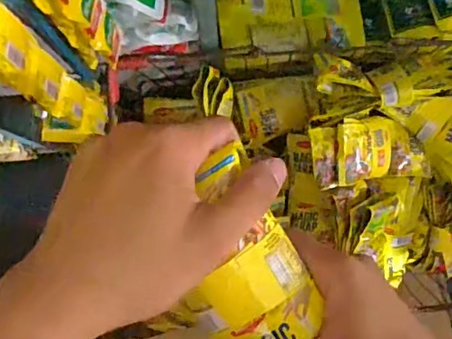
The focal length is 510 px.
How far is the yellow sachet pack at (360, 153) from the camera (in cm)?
60.5
